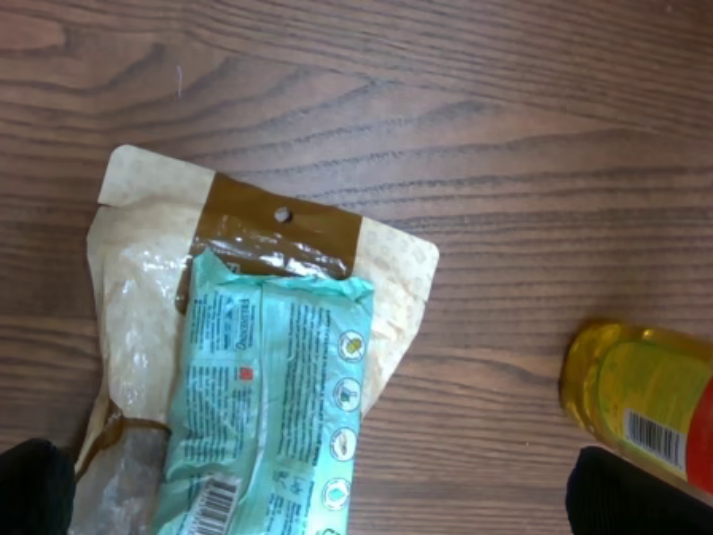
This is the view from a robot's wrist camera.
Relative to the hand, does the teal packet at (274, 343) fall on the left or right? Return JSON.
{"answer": "left"}

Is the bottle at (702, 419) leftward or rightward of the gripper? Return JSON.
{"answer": "right"}

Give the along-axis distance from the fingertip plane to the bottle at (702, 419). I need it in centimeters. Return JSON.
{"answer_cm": 9.3}

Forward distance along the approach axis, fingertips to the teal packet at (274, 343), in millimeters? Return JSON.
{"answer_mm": 100}

